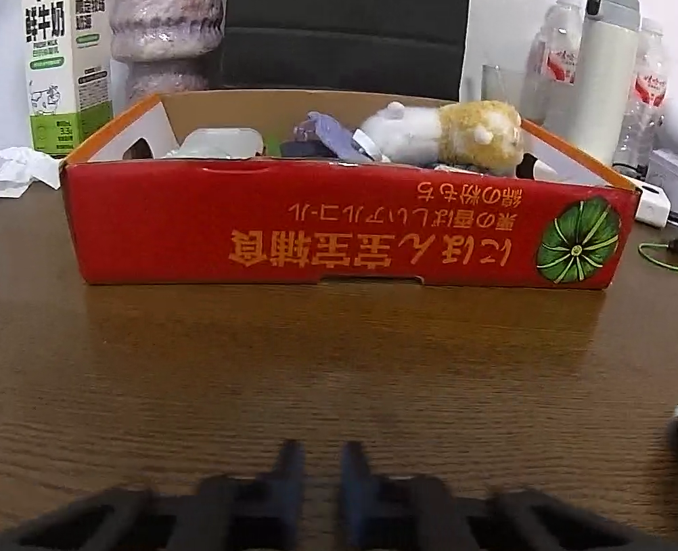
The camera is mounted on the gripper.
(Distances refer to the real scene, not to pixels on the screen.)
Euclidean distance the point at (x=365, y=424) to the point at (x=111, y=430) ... 9.8cm
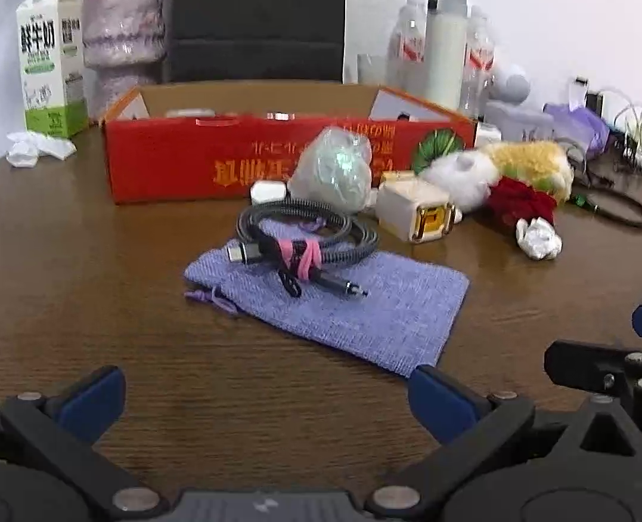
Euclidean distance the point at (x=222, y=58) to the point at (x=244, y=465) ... 58.0cm
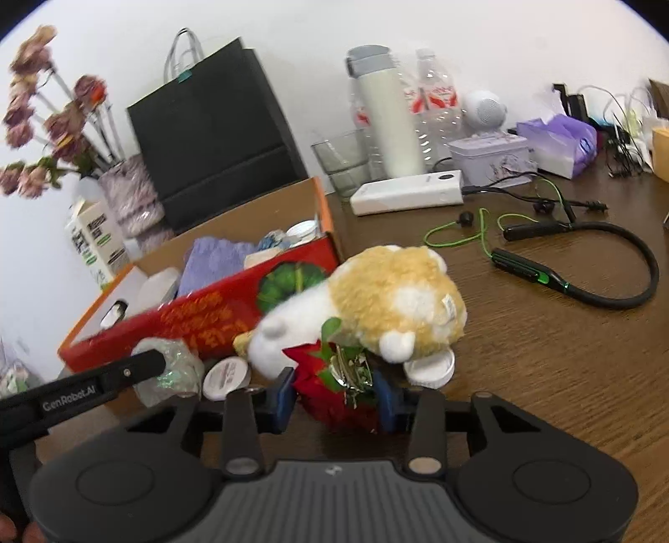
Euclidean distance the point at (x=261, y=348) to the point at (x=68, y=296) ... 101.3cm
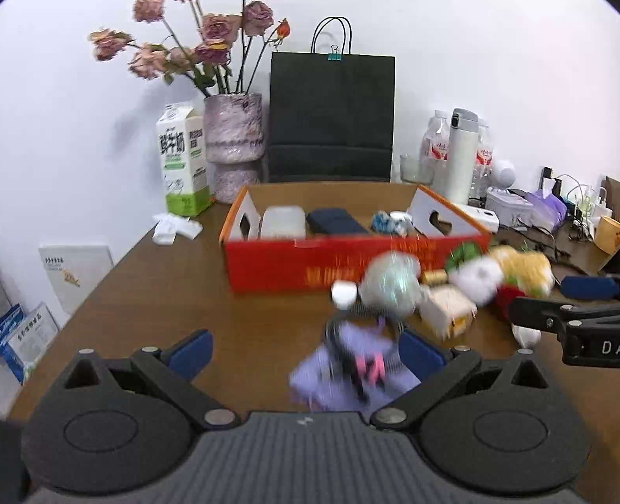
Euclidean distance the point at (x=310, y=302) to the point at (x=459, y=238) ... 19.2cm
